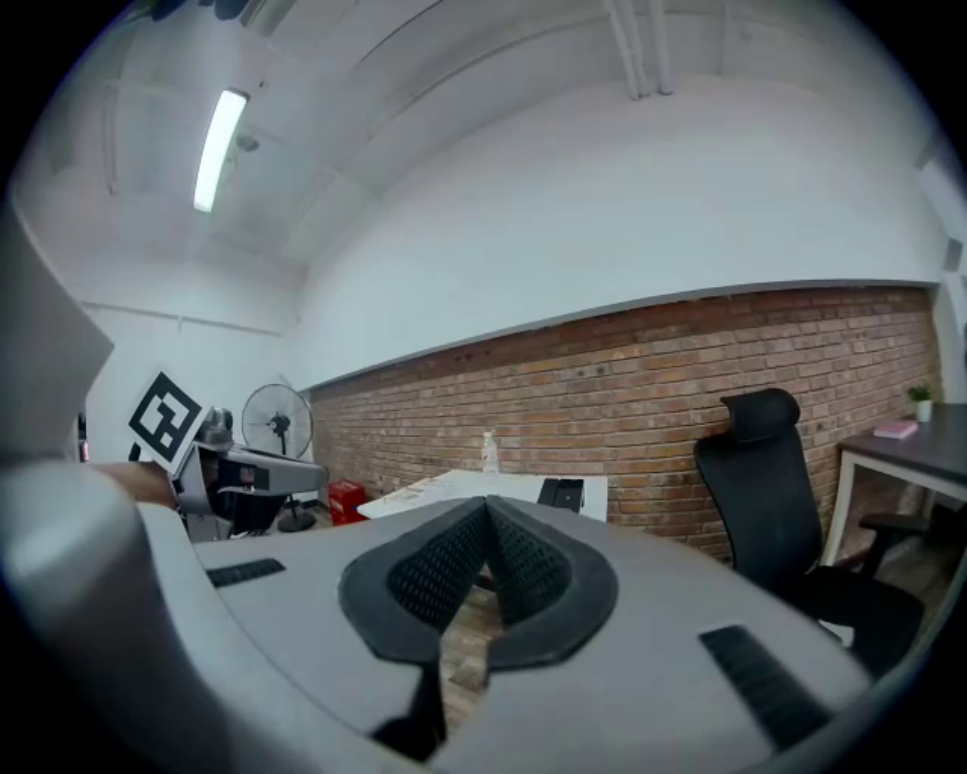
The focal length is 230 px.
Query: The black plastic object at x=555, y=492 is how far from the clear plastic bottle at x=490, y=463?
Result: 41 cm.
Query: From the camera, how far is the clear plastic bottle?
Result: 97 cm.
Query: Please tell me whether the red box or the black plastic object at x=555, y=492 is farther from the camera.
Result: The red box.
